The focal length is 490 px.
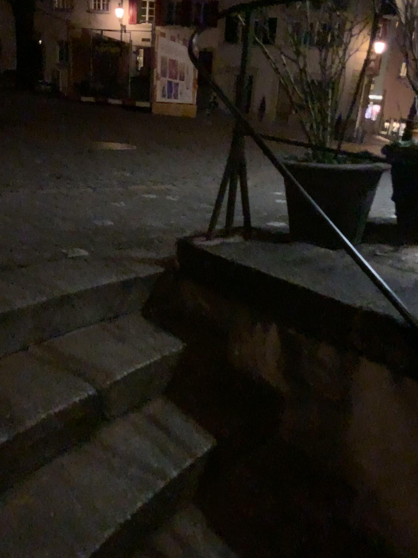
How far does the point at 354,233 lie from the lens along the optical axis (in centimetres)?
217

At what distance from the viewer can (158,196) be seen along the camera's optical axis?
3.35 m

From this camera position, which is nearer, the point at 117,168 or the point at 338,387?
the point at 338,387

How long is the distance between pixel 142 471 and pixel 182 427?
9.7 inches

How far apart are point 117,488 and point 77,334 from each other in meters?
0.63

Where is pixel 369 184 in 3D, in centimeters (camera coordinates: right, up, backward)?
(67, 40, -207)

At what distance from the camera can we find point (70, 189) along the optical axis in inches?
136

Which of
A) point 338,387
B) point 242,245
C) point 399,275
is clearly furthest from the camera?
point 242,245

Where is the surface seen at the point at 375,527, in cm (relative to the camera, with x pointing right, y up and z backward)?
(54, -80, -160)

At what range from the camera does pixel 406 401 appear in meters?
1.43

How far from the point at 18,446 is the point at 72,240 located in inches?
47.5

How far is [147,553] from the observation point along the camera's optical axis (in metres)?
1.33

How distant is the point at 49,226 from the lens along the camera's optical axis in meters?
2.51

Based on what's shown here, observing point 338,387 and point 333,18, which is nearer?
point 338,387

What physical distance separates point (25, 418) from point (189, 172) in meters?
3.23

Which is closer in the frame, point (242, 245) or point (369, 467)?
point (369, 467)

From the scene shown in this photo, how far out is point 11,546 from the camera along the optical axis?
44.3 inches

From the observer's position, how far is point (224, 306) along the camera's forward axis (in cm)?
197

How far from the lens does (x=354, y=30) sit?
1.85 meters

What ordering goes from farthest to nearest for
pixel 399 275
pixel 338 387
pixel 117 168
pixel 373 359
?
1. pixel 117 168
2. pixel 399 275
3. pixel 338 387
4. pixel 373 359

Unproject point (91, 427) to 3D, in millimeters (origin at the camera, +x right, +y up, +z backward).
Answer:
(-358, -451, -1498)

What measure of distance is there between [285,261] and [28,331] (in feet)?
3.13

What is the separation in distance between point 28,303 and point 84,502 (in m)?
0.67
